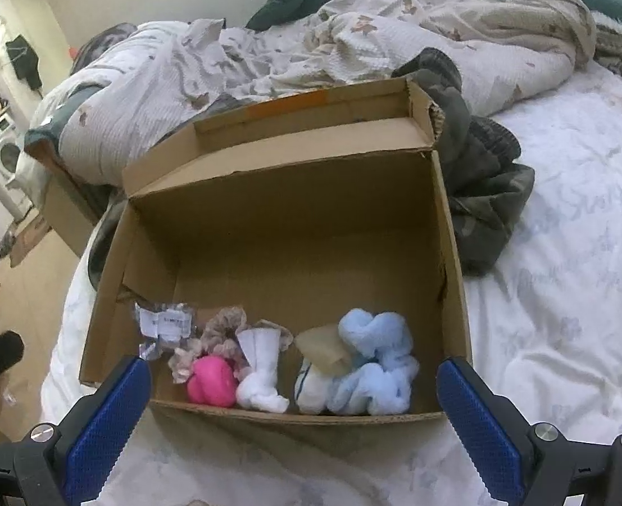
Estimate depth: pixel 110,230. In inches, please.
Roughly 15.3 in from the viewpoint.

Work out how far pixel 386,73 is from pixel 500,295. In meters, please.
Roughly 0.333 m.

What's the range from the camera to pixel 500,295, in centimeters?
Its depth is about 28.9 cm.

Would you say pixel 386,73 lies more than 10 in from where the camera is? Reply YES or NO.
YES

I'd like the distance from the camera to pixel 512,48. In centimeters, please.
It's about 55.2 cm away.

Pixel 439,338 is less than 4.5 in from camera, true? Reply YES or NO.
NO

